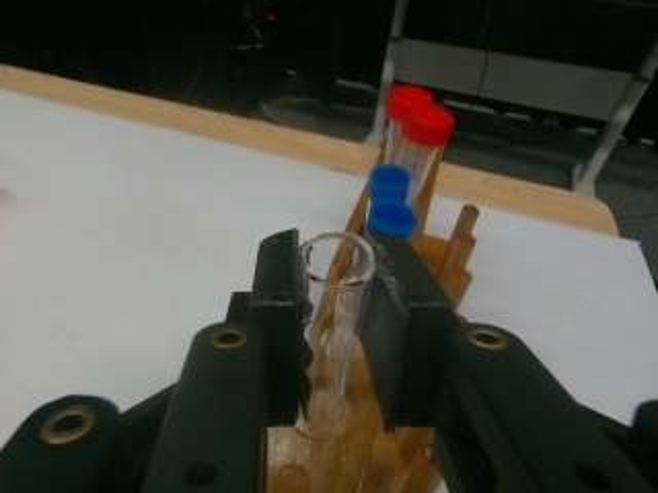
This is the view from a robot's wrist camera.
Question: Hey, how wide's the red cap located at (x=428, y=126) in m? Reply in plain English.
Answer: The physical width of the red cap located at (x=428, y=126) comes out to 0.019 metres.

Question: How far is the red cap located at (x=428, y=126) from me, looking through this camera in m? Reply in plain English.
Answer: The range from the camera to the red cap located at (x=428, y=126) is 0.191 metres.

